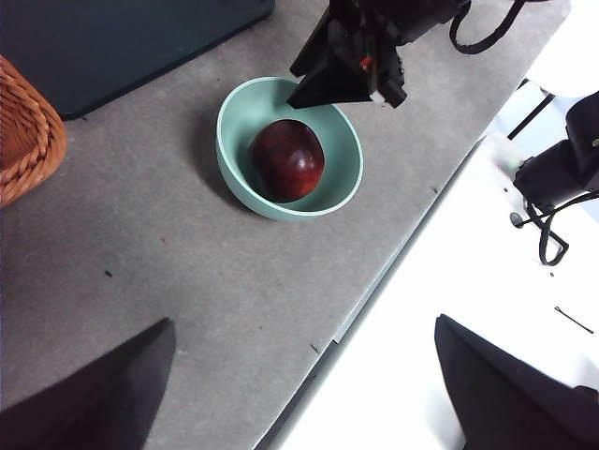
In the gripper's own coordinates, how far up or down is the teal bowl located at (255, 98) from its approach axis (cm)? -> 4.6 cm up
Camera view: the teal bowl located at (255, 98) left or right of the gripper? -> left
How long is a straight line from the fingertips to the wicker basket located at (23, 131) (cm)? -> roughly 22.8 cm
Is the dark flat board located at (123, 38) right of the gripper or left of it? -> left
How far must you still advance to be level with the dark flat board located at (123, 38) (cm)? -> roughly 28.4 cm
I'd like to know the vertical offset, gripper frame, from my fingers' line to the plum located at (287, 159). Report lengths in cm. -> 0.6 cm up
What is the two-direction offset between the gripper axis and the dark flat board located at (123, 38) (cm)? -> 15.4 cm to the left; 9.2 cm up
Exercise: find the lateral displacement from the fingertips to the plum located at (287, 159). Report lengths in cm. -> 1.5 cm to the left
